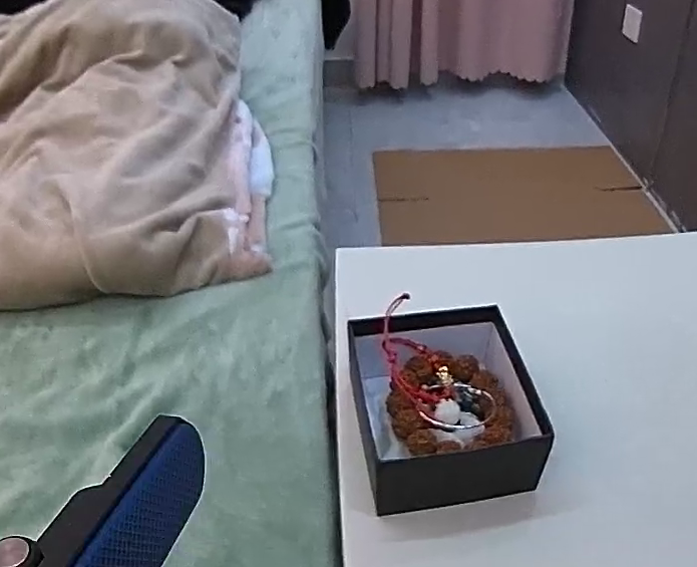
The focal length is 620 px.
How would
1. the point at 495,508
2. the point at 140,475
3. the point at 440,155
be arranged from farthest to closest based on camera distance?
the point at 440,155 → the point at 495,508 → the point at 140,475

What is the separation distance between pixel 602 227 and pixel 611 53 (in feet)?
1.969

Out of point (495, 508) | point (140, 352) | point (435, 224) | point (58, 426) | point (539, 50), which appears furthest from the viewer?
point (539, 50)

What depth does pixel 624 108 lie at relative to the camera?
5.000ft

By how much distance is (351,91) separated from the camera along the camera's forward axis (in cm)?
194.2

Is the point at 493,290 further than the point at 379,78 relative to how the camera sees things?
No

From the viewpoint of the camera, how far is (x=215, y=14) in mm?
858

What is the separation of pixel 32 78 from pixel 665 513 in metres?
0.830

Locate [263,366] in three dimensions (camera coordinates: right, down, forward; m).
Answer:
(-0.066, 0.063, 0.467)

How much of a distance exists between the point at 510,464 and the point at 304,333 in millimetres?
213

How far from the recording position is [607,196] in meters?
1.427

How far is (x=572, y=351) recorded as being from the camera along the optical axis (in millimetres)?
456

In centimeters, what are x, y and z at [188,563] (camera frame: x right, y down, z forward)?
(-10.2, 16.8, 34.0)

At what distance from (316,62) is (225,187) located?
1.705 feet

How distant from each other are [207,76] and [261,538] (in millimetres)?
601

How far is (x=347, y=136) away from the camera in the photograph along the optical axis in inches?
66.84

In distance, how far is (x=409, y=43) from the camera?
1.749 meters

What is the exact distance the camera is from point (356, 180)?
153.2cm

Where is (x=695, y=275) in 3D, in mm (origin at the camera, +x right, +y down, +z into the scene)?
(320, -4, 509)

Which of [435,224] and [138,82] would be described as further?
[435,224]

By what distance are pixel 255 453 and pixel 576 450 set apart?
0.216 metres

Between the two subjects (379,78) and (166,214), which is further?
(379,78)

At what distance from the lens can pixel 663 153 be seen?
1.336m
